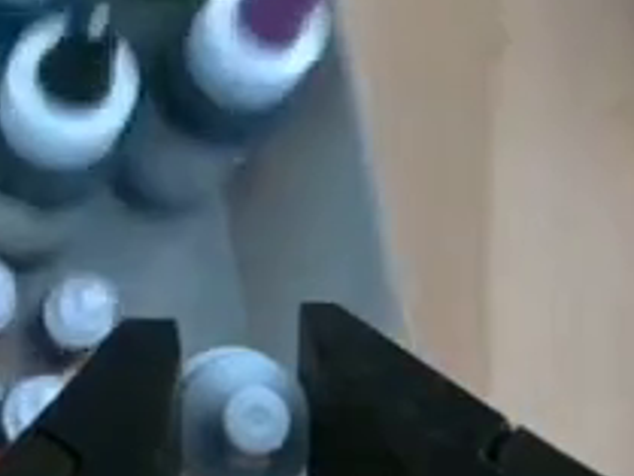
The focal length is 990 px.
> Which is farther from the spot the photo was taken from, the small white-capped bottle at (x=247, y=419) or the surface at (x=92, y=228)?
[1] the small white-capped bottle at (x=247, y=419)
[2] the surface at (x=92, y=228)
2
